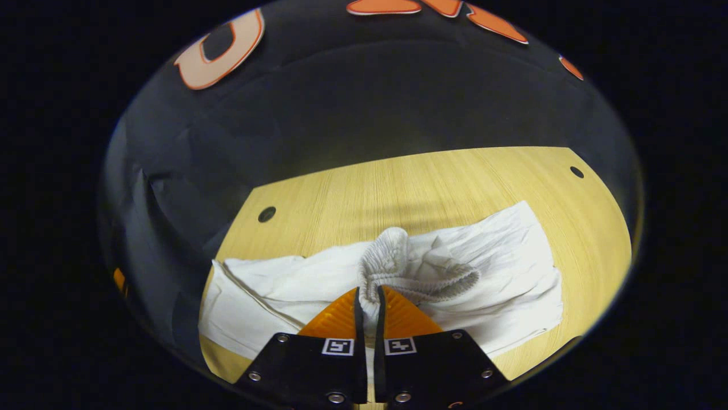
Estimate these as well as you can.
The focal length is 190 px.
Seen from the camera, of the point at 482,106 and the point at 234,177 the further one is the point at 234,177.
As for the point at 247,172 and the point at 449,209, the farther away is the point at 247,172.
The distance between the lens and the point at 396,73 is 27.4 centimetres.
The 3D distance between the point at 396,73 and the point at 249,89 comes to 32.5 centimetres.
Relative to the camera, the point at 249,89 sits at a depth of 27.3 centimetres.
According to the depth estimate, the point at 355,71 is 27.4 centimetres from the camera.
